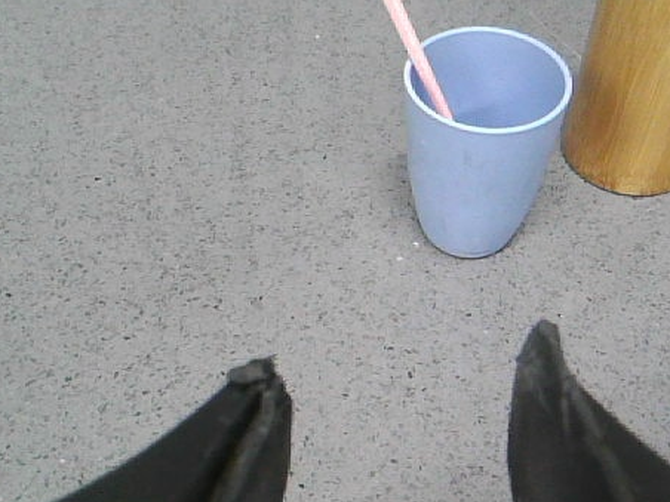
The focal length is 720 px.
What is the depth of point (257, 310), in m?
0.378
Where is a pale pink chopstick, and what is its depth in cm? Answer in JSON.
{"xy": [417, 51], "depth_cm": 33.6}
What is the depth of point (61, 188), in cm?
43.0
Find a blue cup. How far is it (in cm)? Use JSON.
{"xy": [476, 163], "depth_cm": 32.8}
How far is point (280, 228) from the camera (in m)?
0.414
